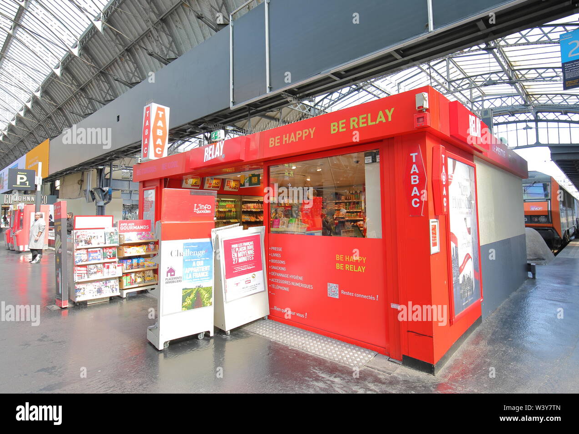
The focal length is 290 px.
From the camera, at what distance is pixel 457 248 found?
3.76 metres

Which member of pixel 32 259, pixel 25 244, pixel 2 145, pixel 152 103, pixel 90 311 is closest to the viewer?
pixel 90 311

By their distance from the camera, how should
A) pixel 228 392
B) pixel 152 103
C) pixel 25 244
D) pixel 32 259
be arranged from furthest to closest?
pixel 25 244 → pixel 32 259 → pixel 152 103 → pixel 228 392

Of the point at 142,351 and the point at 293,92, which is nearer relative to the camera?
the point at 142,351

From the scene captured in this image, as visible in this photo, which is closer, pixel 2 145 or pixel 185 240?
pixel 185 240

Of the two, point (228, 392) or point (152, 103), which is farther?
point (152, 103)

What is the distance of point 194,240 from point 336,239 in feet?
6.40

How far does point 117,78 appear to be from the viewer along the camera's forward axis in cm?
1494

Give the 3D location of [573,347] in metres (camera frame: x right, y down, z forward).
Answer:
(3.54, 1.63, 3.66)

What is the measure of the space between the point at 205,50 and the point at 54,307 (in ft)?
22.0

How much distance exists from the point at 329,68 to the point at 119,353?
507 cm

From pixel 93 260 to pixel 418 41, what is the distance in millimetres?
6854

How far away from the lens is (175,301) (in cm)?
381

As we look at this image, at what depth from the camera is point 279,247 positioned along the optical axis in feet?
15.5

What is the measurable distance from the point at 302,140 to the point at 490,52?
17.2 metres

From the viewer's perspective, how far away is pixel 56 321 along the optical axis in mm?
4824

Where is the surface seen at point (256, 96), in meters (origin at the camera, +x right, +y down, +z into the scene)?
(-0.68, -2.49, 6.02)

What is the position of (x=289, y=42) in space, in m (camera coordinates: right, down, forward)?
(0.01, -3.19, 5.36)

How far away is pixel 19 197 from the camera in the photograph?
63.3 ft

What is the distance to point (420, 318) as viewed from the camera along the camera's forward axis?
10.4 feet

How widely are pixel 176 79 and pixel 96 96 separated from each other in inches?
545

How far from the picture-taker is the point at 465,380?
2.95 metres

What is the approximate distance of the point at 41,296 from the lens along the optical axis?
21.0ft
